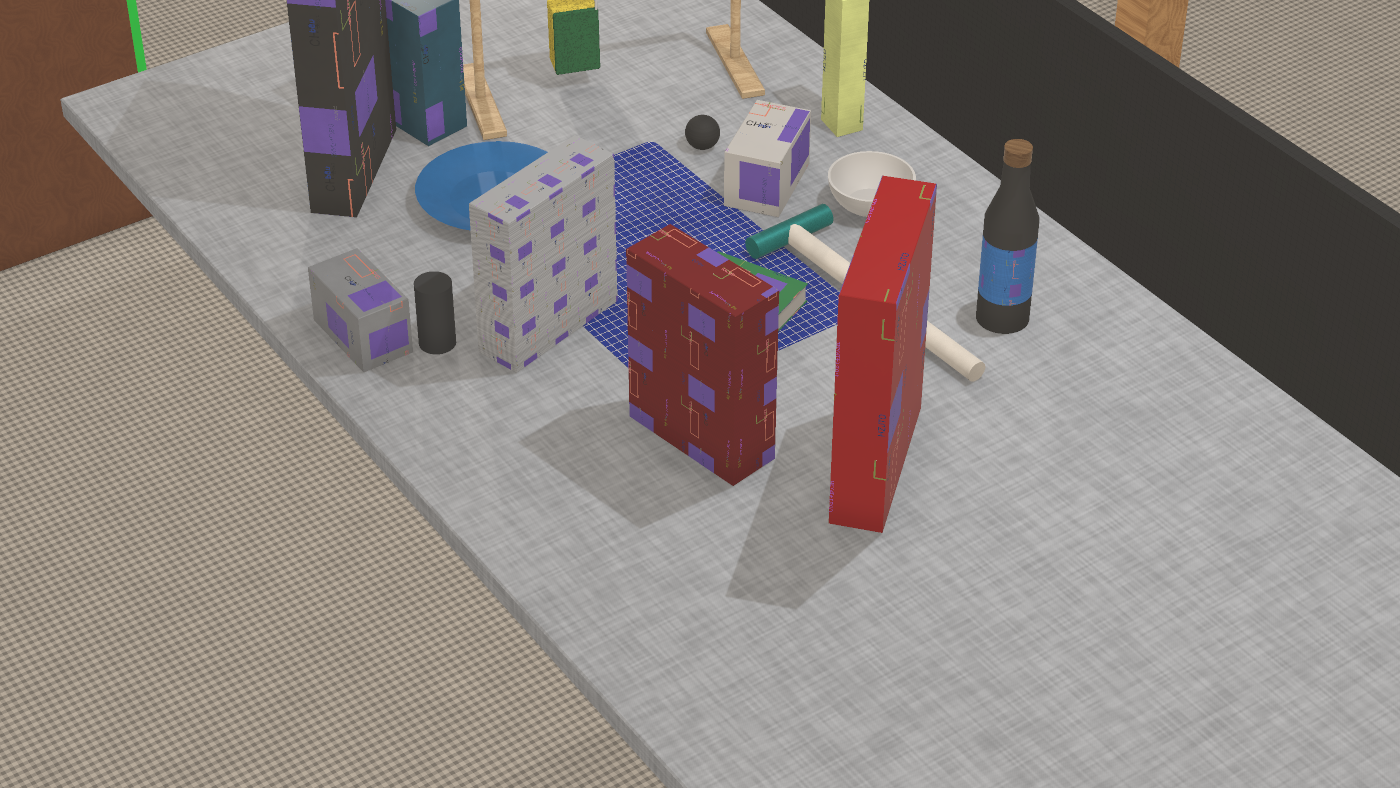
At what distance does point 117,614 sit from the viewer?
3.780 metres

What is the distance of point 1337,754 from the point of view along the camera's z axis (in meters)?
2.456

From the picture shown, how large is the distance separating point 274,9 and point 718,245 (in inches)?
87.46

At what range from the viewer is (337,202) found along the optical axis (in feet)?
10.164

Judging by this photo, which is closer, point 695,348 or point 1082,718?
point 1082,718

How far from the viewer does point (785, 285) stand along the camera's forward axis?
2.966 metres

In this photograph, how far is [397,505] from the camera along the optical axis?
3960mm

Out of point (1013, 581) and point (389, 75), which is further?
point (389, 75)

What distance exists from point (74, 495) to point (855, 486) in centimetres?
171.8

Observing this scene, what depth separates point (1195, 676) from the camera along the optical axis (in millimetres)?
2534

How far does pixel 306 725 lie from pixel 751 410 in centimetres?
117.4

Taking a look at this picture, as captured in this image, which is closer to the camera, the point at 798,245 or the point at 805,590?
the point at 805,590

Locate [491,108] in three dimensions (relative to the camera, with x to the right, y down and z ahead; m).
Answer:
(-0.258, -0.353, 3.265)

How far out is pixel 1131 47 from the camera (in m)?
2.977

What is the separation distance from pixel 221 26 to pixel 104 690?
1.736m

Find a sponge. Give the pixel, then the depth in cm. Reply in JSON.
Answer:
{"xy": [573, 35], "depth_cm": 326.8}

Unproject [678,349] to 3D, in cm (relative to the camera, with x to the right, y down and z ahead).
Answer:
(-2.2, -4.6, 270.0)

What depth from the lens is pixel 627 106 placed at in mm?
3291
